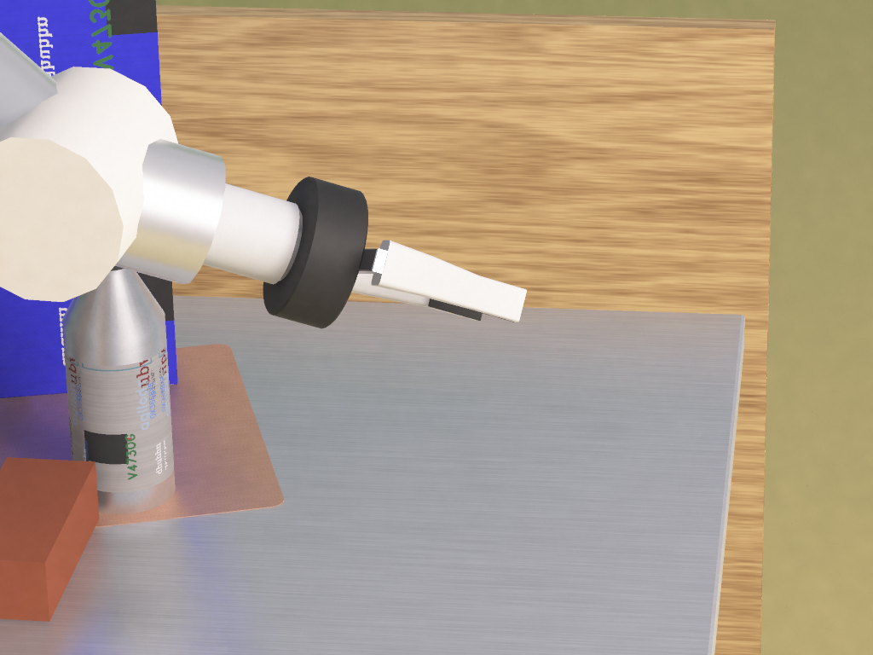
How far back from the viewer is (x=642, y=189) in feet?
8.461

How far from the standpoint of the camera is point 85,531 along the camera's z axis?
2093mm

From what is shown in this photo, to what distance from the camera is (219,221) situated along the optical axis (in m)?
1.717

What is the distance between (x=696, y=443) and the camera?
2202 millimetres

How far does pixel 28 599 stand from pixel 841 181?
2662 mm

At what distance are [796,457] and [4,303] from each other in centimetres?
174.1

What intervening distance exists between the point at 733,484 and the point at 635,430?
1.544 ft

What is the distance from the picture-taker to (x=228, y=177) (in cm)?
261.6

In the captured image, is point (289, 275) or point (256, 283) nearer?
point (289, 275)

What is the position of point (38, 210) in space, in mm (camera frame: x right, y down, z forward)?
(-190, -56, 1670)

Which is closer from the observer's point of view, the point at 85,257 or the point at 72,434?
the point at 85,257

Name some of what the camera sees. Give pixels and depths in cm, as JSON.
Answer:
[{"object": "block", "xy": [43, 531], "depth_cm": 203.1}]

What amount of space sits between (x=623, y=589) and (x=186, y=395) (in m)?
0.379

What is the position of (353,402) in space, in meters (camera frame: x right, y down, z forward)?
(-0.054, 0.048, 2.263)

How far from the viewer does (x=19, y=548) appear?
2.013 meters

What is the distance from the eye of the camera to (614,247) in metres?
2.602

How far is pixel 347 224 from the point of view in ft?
5.663
